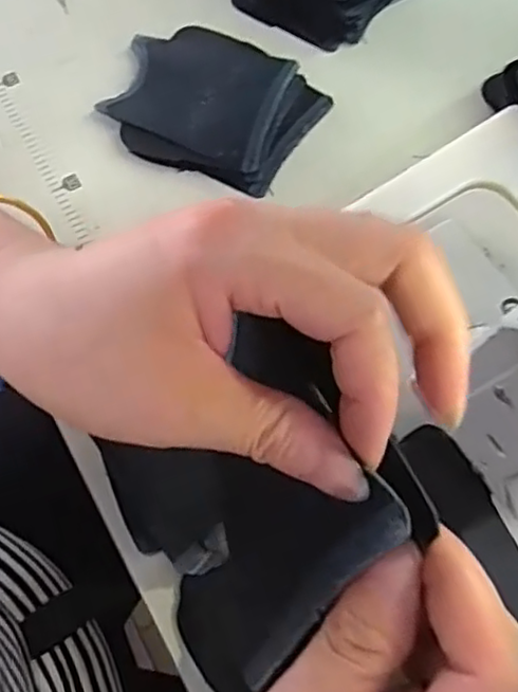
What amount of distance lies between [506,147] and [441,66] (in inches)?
4.02

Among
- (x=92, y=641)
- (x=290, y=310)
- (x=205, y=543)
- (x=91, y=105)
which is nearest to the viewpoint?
(x=290, y=310)

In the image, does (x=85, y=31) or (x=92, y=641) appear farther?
(x=85, y=31)

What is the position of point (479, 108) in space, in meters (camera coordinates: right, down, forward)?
(0.150, -0.165, 0.466)

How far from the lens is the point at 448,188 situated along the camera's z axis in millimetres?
414

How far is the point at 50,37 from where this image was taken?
18.02 inches

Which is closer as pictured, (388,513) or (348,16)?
(388,513)

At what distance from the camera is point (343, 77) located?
467 mm

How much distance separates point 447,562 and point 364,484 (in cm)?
2.7

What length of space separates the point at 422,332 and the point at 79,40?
1.246ft

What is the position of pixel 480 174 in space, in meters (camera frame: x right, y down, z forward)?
(0.133, -0.106, 0.416)

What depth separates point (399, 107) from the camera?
18.25 inches

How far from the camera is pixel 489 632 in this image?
0.171 m

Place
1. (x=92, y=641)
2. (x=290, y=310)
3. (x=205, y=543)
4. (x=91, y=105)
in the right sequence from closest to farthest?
1. (x=290, y=310)
2. (x=205, y=543)
3. (x=92, y=641)
4. (x=91, y=105)

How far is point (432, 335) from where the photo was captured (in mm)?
193

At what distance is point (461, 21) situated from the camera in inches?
19.70

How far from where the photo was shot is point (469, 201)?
410 mm

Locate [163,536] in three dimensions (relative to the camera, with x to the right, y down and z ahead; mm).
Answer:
(-47, 89, 326)

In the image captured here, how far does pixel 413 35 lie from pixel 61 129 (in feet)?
0.876

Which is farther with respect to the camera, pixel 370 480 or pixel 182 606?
pixel 182 606

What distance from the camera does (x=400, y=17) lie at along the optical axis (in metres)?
0.493
